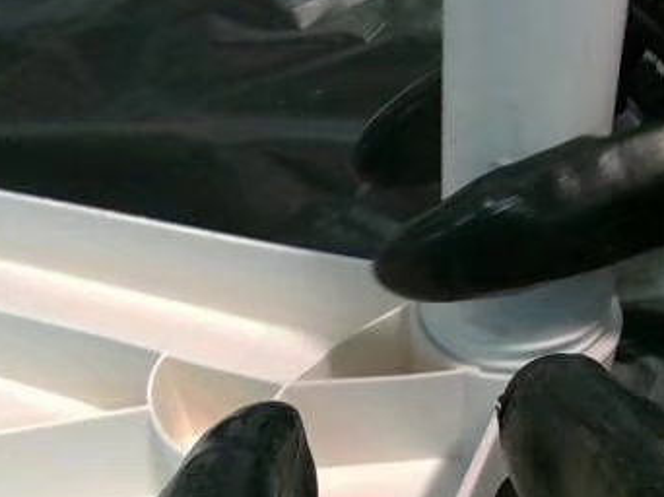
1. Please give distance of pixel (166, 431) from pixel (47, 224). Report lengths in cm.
10.5 cm
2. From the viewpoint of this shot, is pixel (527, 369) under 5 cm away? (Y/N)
N
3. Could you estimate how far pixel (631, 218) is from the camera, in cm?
16.3 cm
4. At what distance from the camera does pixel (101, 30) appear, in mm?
415 mm
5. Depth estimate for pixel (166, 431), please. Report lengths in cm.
17.4 cm
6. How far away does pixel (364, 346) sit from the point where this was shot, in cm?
19.4 cm
